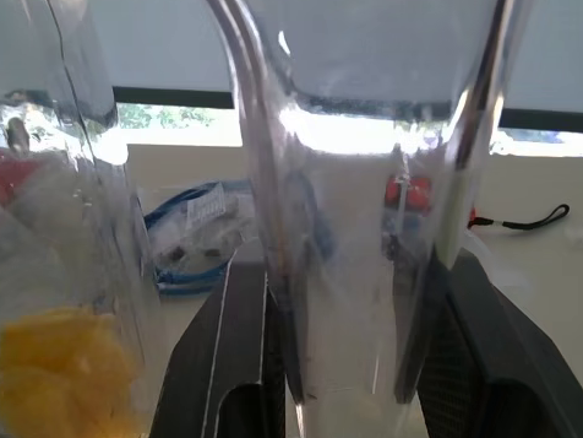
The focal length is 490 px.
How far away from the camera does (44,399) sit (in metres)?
0.129

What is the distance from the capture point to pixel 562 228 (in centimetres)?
44.1

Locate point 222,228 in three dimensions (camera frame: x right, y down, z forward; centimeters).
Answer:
(-5.8, 0.9, 40.5)

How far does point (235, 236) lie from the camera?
0.404 metres

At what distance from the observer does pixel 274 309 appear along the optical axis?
2.73 inches

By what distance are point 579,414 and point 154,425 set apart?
0.170 ft

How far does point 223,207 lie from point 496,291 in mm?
355

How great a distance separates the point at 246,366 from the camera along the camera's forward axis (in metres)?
0.060

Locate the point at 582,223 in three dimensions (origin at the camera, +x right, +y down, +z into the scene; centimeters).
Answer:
(26.5, 0.5, 44.6)

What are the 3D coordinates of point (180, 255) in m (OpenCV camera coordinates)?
(-0.092, 0.031, 0.401)

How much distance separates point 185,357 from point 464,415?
0.037m

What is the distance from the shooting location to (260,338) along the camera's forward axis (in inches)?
2.50

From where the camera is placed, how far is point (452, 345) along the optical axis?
67 mm

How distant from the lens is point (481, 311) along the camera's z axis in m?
0.068

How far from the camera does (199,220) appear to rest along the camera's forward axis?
409mm
